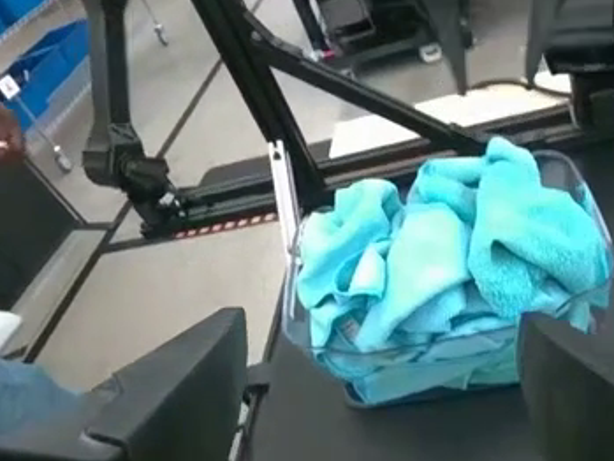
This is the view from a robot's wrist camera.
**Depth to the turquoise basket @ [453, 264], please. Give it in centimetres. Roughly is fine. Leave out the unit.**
40

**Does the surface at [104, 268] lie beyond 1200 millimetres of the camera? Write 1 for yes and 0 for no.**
1

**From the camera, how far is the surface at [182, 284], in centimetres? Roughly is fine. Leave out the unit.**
221

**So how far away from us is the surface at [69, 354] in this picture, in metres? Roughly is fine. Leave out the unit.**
2.18

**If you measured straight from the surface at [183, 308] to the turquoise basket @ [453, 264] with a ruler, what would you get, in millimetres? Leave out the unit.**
1802

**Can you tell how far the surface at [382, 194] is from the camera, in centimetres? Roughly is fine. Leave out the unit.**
46

